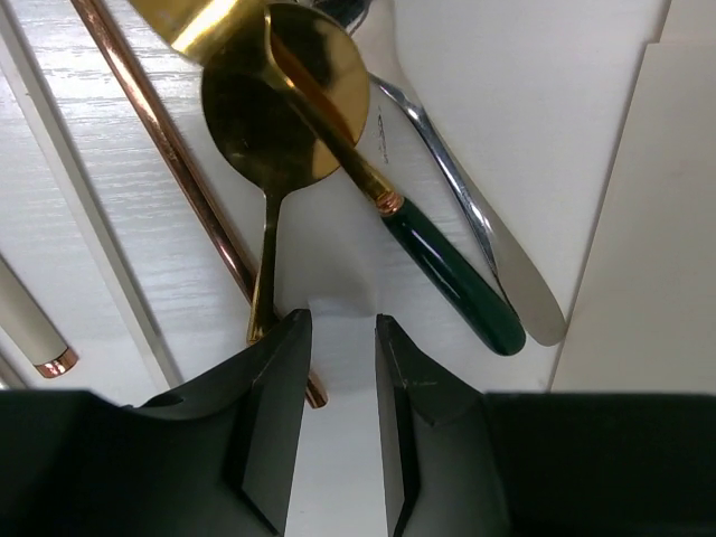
From the lens, the spot at pixel <154, 246> is about 13.0 cm away.
The Euclidean distance from the spot at pixel <154, 246> to the spot at pixel <442, 56> measures 9.9 cm.
The spot at pixel <119, 19> lies at a distance from the spot at pixel <141, 312> of about 8.2 cm.
Going straight from the spot at pixel <214, 398> to the spot at pixel <518, 160> covers 11.4 cm.
